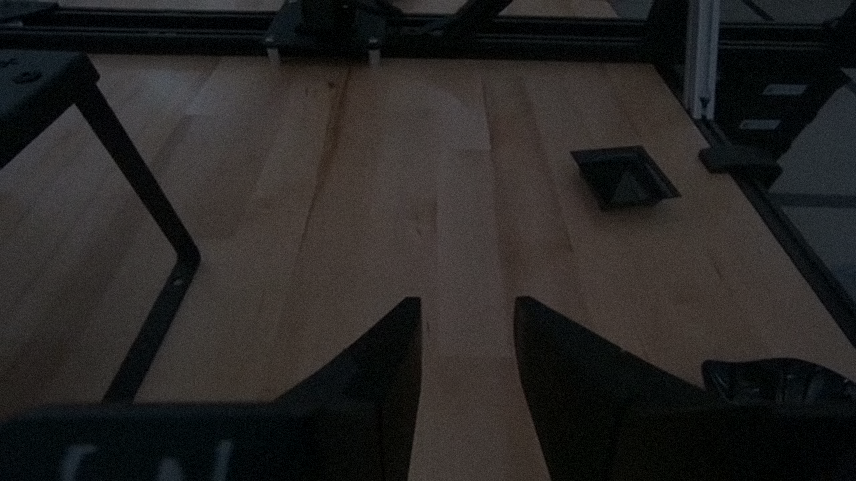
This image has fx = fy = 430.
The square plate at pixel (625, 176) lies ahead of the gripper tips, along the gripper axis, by 9.0 inches.
